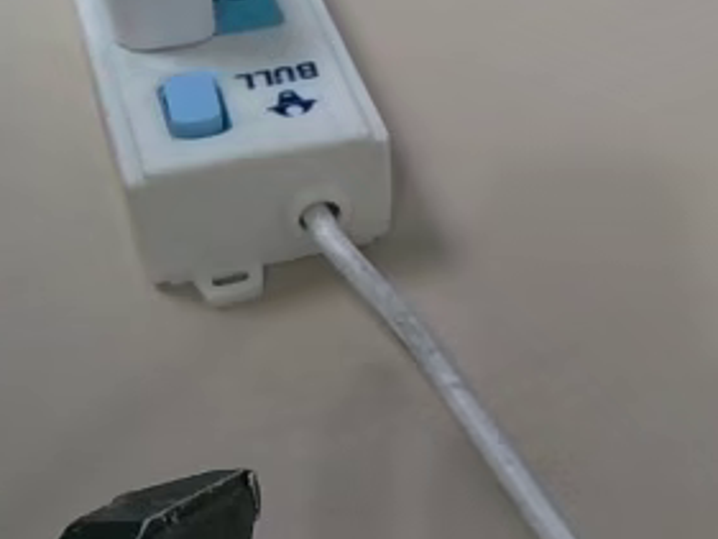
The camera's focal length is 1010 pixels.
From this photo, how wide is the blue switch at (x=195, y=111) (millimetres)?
14 millimetres
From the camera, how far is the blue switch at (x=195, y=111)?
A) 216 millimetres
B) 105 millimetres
A
